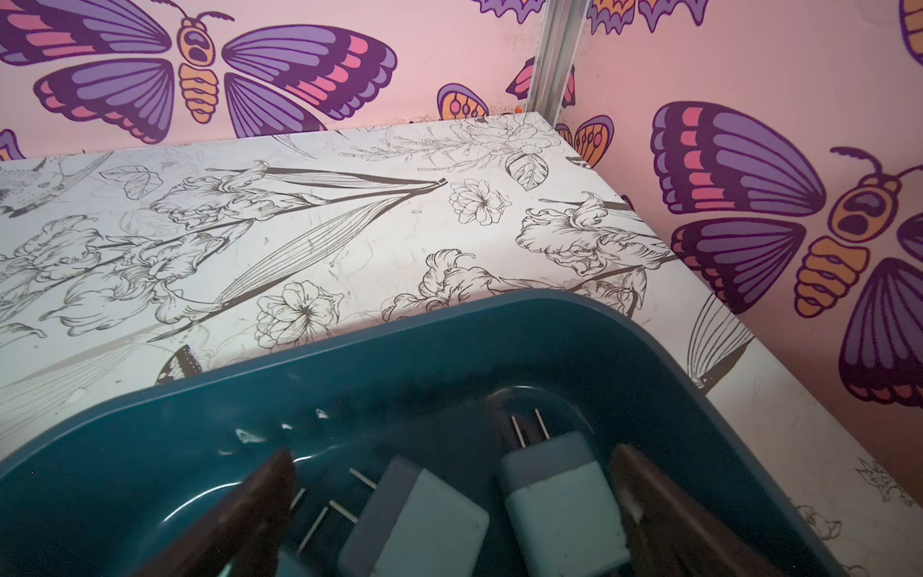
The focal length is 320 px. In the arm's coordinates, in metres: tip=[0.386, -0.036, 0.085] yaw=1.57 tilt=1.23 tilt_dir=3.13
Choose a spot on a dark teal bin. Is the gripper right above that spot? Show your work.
Dark teal bin: at (405, 387)
Where the gripper would land: (452, 508)
Error right in the picture ≈ -0.024 m
Error up in the picture ≈ 0.047 m
Picture right, in the arm's axes = (cos(yaw), sin(yaw)) = (cos(1.57), sin(1.57)) = (0.001, 1.000)
Picture up, in the arm's axes = (-sin(yaw), cos(yaw)) = (-1.000, 0.001)
Move = error right × picture right + error up × picture up = -0.024 × (0.001, 1.000) + 0.047 × (-1.000, 0.001) = (-0.047, -0.024) m
New position = tip + move = (0.386, -0.036) + (-0.047, -0.024) = (0.339, -0.060) m
Length of the move = √((-0.047)² + (-0.024)²) = 0.053 m
Lined up (within 0.02 m)? 0.053 ≥ 0.02, so no
